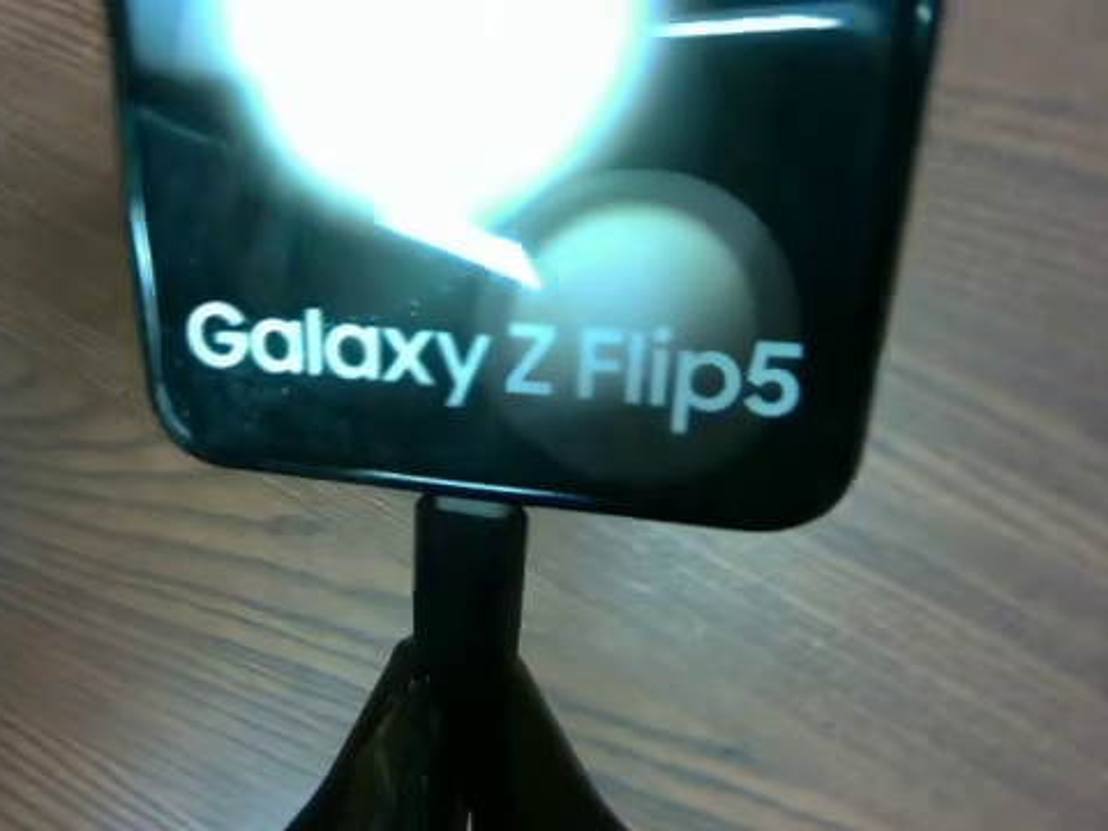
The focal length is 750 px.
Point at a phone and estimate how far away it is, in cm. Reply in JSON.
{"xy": [518, 218], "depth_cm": 6.5}
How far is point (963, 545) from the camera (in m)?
0.272
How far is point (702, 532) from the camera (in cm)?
28.1
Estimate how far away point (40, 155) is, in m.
0.339
